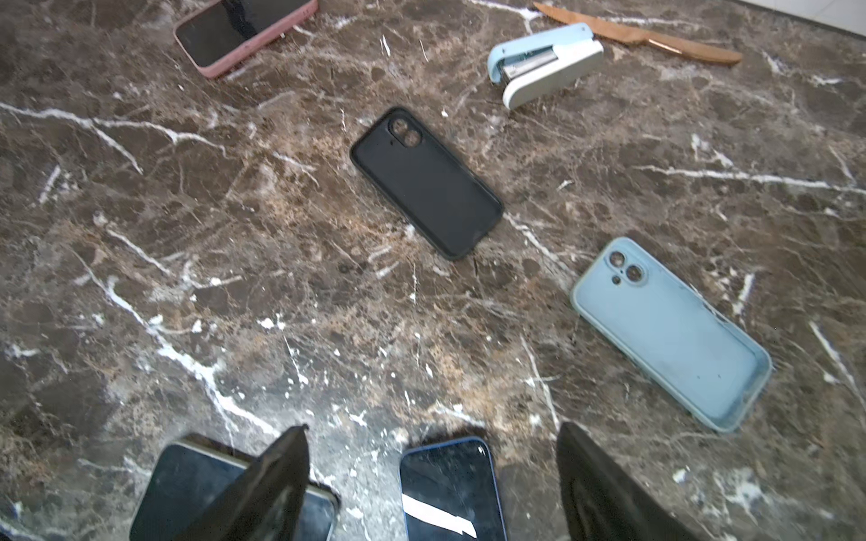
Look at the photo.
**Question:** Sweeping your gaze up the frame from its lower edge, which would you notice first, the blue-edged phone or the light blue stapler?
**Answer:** the blue-edged phone

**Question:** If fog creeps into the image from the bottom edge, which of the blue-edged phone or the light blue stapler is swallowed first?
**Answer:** the blue-edged phone

